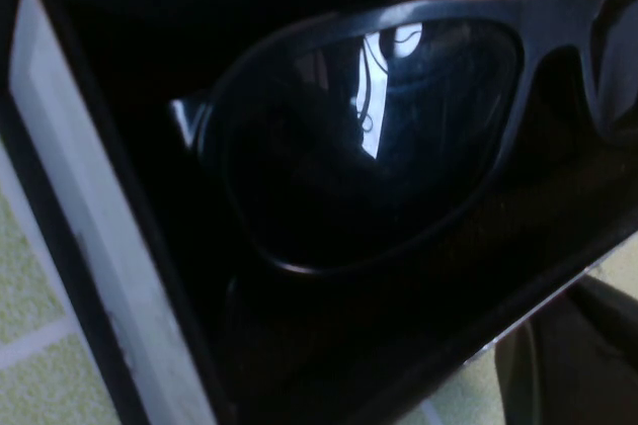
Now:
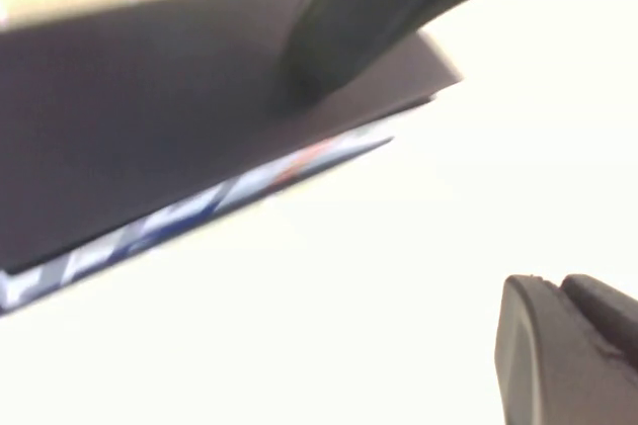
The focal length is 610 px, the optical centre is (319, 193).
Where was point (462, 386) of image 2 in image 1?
out of view
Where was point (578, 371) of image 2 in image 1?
on the gripper
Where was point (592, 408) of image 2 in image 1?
on the gripper
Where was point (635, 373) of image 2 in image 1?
on the gripper
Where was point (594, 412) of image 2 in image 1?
on the gripper
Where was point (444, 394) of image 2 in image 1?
out of view
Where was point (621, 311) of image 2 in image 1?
on the gripper
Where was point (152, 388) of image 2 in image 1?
out of view
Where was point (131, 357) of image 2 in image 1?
out of view
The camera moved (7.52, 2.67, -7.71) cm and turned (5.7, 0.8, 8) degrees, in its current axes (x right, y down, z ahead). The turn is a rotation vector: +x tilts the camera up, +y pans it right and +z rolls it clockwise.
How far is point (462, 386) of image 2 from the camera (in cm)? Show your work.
In image 1: out of view, so can't triangulate
Depth ≈ 23.3 cm
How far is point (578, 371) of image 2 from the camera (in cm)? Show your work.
In image 1: it moves with the camera, so can't triangulate
Depth ≈ 7.8 cm
